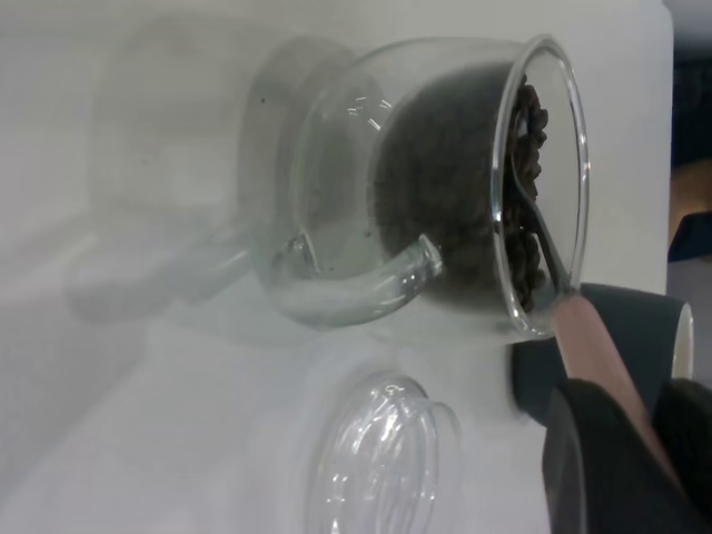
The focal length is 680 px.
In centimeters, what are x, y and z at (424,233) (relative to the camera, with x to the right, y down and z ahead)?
(1.8, -1.3, 20.3)

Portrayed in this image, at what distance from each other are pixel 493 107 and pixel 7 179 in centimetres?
12.7

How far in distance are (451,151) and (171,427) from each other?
0.114 m

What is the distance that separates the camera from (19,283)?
0.511 ft

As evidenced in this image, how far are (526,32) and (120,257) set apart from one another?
33.3 centimetres

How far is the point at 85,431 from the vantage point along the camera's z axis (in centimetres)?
17.1

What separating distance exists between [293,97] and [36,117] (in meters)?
0.097

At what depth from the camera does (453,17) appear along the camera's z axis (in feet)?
1.113

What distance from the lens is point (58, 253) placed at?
163 millimetres

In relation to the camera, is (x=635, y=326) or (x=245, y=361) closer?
(x=245, y=361)

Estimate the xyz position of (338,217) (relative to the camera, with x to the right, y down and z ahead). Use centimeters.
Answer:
(-0.9, -2.1, 24.8)

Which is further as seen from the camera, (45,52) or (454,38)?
(454,38)

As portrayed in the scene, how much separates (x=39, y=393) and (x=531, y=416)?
330mm

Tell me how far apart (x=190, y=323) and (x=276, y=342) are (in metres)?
0.040

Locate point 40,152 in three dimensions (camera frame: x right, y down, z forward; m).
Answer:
(-0.074, -0.028, 0.159)

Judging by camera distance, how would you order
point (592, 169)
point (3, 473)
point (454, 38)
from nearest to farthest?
point (3, 473) → point (454, 38) → point (592, 169)

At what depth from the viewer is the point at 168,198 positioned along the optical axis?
7.51 inches

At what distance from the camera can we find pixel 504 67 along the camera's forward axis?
0.680 feet

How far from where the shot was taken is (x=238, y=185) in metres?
0.214

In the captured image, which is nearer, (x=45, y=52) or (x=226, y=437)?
(x=45, y=52)

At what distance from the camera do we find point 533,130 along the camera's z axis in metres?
0.216

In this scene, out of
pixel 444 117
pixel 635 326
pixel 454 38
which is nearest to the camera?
pixel 444 117

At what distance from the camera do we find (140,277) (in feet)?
0.603
